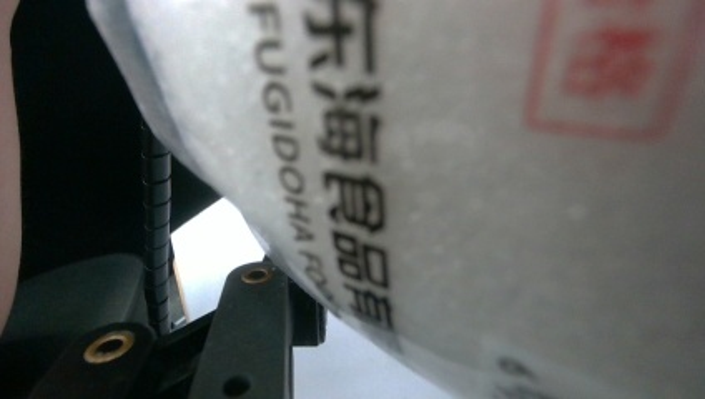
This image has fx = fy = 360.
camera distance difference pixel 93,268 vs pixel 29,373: 5.7 centimetres
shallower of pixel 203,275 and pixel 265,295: Pixel 265,295
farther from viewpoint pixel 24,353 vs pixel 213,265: Pixel 213,265
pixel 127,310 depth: 18.9 centimetres
